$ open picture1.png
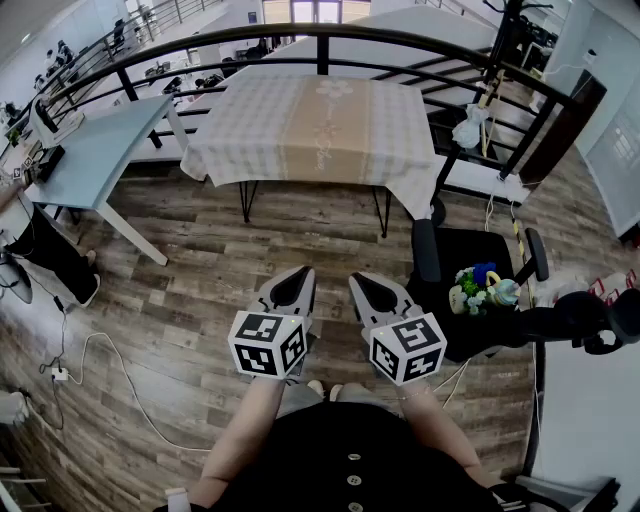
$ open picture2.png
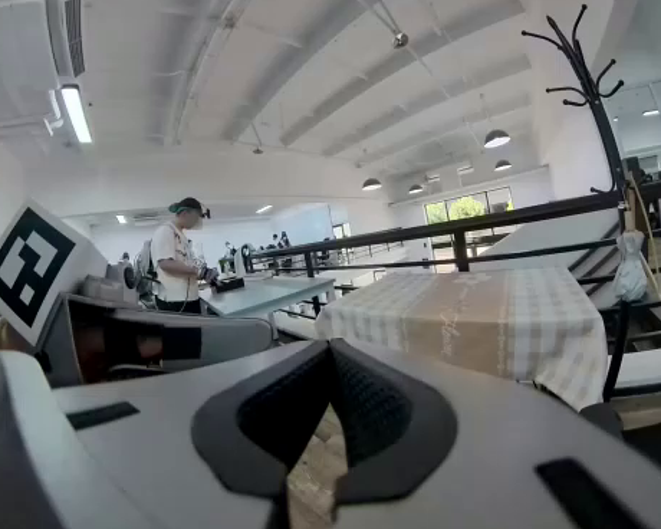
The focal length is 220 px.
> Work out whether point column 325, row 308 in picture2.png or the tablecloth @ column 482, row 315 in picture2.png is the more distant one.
Point column 325, row 308 in picture2.png.
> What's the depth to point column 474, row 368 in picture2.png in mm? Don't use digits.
Five hundred eighty millimetres.
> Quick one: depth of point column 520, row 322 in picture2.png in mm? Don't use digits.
Four hundred seventy-four millimetres.
